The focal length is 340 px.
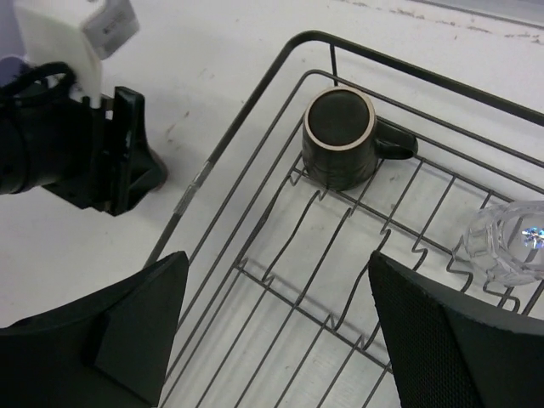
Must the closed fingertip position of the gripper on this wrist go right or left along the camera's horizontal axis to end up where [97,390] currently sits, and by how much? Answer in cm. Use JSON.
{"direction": "left", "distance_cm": 4.0}

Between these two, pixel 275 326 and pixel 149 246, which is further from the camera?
pixel 149 246

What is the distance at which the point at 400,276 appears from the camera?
0.11 metres

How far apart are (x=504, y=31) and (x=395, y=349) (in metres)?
0.34

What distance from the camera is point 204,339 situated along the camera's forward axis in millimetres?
341

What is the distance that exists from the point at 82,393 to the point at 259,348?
0.893ft

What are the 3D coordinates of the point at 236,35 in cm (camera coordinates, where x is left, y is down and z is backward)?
(5.0, -20.6, -39.3)

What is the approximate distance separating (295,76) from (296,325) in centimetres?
26.0

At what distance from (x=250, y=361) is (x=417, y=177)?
239 mm

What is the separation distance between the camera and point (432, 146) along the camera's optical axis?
1.027 feet

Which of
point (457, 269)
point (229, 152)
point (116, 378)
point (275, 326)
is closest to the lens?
point (116, 378)

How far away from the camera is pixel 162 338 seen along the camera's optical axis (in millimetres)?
114

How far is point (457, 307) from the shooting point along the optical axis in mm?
80

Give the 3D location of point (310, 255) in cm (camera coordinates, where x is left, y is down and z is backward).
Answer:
(-3.1, 4.5, -32.6)

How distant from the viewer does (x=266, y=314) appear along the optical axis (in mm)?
328

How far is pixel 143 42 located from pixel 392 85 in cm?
31.9

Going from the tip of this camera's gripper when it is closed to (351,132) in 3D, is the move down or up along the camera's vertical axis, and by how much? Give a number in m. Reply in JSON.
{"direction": "up", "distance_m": 0.071}

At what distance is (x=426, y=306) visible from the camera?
8.7 cm

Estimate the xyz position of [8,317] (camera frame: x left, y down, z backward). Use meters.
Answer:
(0.339, 0.136, -0.414)

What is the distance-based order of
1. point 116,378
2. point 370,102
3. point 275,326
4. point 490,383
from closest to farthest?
point 490,383, point 116,378, point 370,102, point 275,326

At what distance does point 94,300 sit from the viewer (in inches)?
3.45

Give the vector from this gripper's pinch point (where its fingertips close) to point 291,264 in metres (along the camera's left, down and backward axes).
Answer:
(-0.014, 0.037, -0.180)

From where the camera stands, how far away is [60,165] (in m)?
0.24

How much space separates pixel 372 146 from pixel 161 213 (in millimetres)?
247

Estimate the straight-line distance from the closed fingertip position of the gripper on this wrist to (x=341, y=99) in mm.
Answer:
137

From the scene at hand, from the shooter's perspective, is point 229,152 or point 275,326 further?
point 229,152

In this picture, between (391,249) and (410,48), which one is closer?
(391,249)
